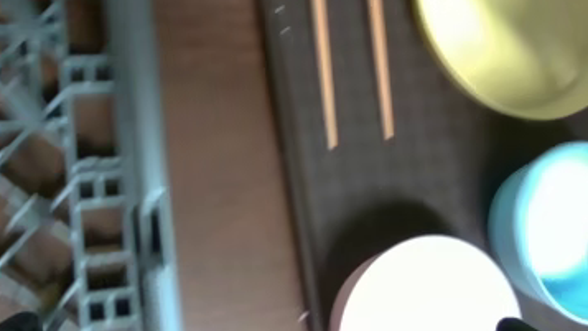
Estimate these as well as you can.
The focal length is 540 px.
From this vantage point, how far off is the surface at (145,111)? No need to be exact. Somewhere near 23 cm.
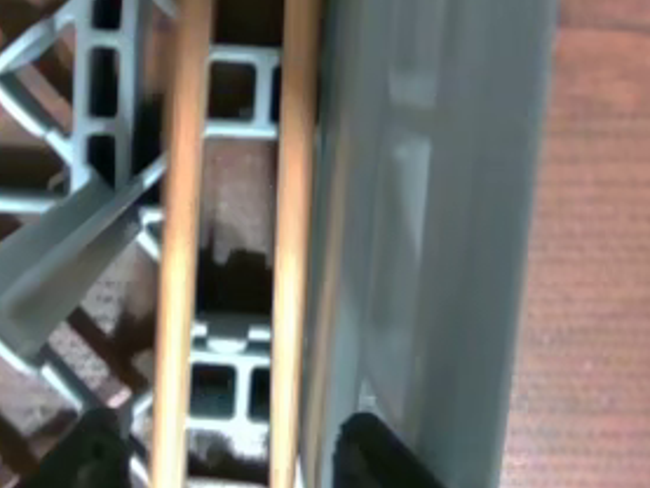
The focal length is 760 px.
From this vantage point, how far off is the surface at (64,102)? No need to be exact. Somewhere near 16 cm.
